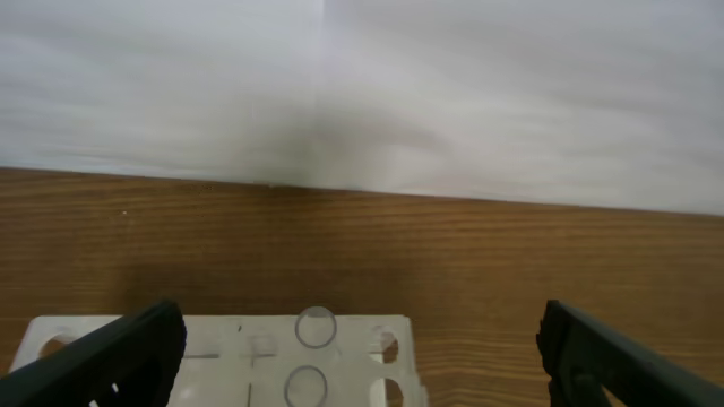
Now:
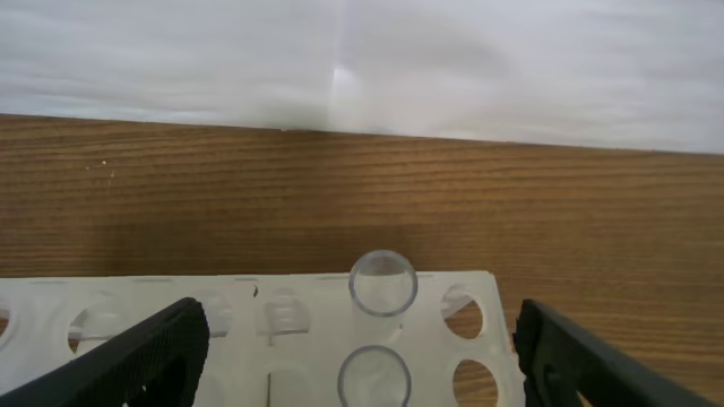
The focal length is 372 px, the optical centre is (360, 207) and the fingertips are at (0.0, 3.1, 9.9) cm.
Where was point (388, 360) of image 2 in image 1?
[317, 376]
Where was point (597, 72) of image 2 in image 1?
[523, 150]
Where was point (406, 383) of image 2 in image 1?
[324, 392]
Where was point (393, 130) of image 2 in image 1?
[363, 187]
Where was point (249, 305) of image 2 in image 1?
[234, 337]
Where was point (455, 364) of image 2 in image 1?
[380, 381]
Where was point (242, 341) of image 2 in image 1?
[229, 362]
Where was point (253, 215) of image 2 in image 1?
[244, 258]
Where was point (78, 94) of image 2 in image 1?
[106, 157]
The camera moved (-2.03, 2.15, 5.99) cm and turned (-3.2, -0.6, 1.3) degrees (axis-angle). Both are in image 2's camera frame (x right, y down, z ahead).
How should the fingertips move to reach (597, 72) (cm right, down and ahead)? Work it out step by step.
In image 1: (523, 150)
Lens distortion: small
With the camera's turn undone = (523, 150) rotated by (3.2, 0.6, -1.3) degrees = (528, 124)
Disparity in x = 528 - 597 = -69 px
Pixels from centre = 528 - 360 = 168 px
Depth = (focal length × move right - pixels from centre × move ahead) / disparity = (372 × (-2.03) - 168 × 5.99) / (-69) = (-755.16 - 1006.32) / (-69) = -1761.48 / (-69) = 25.5 cm
Right of the camera ≈ 16.5 cm
Down from the camera ≈ -9.3 cm
Offset = (right, down, depth) - fingertips = (16.5, -9.3, 25.5) - (0.0, 3.1, 9.9) = (16.5, -12.4, 15.6) cm
Between the fingers? no
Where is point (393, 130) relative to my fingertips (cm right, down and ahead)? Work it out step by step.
In image 1: (363, 187)
Lens distortion: small
With the camera's turn undone = (363, 187) rotated by (3.2, 0.6, -1.3) degrees = (366, 166)
Disparity in y = 166 - 130 = 36 px
Pixels from centre = 166 - 207 = -41 px
Depth = (focal length × move down - pixels from centre × move ahead) / disparity = (372 × 2.15 - (-41) × 5.99) / 36 = (799.8 - (-245.59)) / 36 = 1045.39 / 36 = 29.0 cm
Right of the camera = (x - centre x) × depth / focal length = (393 - 360) × 29.0 / 372 = 2.6 cm
Down from the camera = (y - centre y) × depth / focal length = (130 - 207) × 29.0 / 372 = -6.0 cm
Offset = (right, down, depth) - fingertips = (2.6, -6.0, 29.0) - (0.0, 3.1, 9.9) = (2.6, -9.1, 19.1) cm
Between the fingers? no
